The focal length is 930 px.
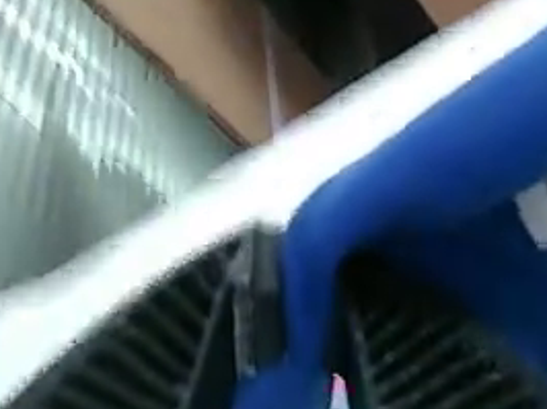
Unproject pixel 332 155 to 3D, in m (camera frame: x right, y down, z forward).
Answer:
(0.038, -0.032, 0.607)

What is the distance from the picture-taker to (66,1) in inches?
47.85

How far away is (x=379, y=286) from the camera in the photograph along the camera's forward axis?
11.7cm

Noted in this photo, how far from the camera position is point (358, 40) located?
6.346ft

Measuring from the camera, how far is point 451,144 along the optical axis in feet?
0.377

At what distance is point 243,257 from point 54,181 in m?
0.942

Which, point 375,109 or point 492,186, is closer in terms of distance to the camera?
point 492,186

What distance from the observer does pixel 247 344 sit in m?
0.121

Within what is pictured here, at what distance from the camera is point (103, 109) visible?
117.2cm

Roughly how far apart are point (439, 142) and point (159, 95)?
1205mm

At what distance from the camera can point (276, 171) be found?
63.2 centimetres

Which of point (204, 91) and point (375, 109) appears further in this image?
point (204, 91)

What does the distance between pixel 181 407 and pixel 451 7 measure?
147.1cm

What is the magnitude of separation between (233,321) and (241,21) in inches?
61.30

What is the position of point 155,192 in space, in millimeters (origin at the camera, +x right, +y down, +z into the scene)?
(-148, -16, 1181)

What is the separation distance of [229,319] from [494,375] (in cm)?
3.4

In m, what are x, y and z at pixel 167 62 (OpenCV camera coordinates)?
(-0.149, -0.199, 1.305)

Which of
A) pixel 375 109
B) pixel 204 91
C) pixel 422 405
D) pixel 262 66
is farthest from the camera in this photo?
pixel 262 66

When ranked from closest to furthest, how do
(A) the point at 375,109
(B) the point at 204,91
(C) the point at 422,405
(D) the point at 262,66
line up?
1. (C) the point at 422,405
2. (A) the point at 375,109
3. (B) the point at 204,91
4. (D) the point at 262,66

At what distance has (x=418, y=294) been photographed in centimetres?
11.5

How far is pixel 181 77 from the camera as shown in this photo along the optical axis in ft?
4.330

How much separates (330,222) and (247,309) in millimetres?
15

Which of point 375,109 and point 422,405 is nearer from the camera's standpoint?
point 422,405
